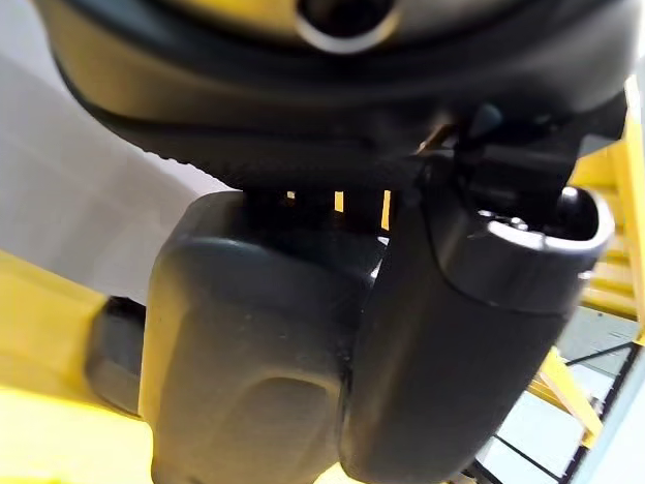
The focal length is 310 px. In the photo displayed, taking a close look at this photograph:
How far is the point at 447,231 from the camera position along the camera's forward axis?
58 millimetres

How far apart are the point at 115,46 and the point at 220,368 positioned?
0.081m

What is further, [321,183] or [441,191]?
[321,183]

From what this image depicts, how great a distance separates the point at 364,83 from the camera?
49 millimetres

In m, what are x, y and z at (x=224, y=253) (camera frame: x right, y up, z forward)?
(-0.025, -0.003, 0.083)

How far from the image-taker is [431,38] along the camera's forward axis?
45 mm

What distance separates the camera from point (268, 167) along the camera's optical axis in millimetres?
71

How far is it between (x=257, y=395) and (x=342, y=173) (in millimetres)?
72

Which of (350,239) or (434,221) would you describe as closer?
(434,221)

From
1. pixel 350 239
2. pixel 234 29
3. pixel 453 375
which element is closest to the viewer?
pixel 234 29

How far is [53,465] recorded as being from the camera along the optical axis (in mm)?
238

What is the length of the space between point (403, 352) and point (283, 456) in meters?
0.069

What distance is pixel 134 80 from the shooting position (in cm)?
5.1

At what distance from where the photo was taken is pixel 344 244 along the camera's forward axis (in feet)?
0.298

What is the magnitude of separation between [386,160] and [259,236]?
0.040 metres

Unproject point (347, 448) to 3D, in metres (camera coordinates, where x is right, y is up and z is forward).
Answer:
(0.008, -0.062, 0.092)

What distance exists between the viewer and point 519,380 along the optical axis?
0.067 m

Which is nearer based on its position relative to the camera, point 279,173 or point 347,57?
point 347,57

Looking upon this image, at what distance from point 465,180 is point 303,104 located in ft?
0.106

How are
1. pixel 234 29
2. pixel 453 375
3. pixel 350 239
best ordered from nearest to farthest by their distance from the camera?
1. pixel 234 29
2. pixel 453 375
3. pixel 350 239

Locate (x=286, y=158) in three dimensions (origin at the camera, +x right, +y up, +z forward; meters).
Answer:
(-0.007, 0.016, 0.061)

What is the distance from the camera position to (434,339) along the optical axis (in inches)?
2.57
